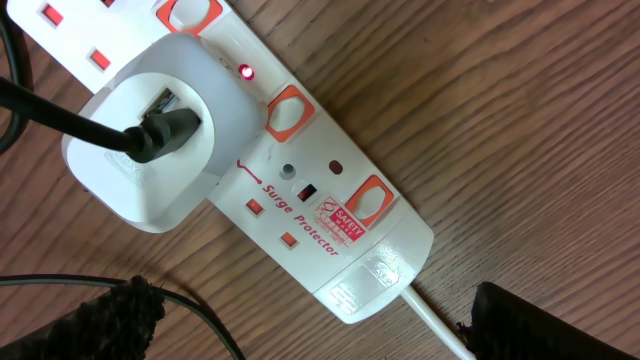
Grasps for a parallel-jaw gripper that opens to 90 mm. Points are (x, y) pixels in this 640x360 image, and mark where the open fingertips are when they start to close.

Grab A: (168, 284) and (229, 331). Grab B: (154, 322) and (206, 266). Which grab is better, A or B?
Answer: B

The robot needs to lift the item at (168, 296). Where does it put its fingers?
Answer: [[176, 331], [224, 284]]

